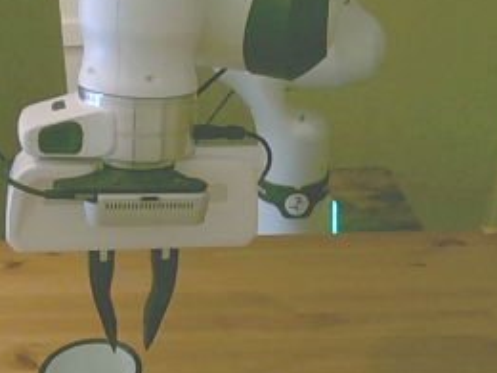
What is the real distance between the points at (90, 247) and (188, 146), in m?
0.112
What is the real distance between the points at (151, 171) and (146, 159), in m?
0.020
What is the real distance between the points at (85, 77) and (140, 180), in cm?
8.7
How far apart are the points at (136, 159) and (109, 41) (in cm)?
8.2
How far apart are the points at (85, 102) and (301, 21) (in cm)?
16.6
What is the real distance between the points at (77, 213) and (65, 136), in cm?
6.5
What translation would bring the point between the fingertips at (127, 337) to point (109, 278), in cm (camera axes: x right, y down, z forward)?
-1.1, -5.1, -4.2
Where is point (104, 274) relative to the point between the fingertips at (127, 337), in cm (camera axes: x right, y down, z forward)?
-1.5, -5.4, -4.4
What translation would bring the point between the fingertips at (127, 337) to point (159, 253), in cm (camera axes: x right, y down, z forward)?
2.9, -7.1, -4.3
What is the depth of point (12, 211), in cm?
55.6
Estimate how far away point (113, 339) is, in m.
0.636
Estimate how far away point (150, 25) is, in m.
0.494
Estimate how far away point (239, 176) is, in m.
0.584
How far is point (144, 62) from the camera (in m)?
0.508
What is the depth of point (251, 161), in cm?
58.3
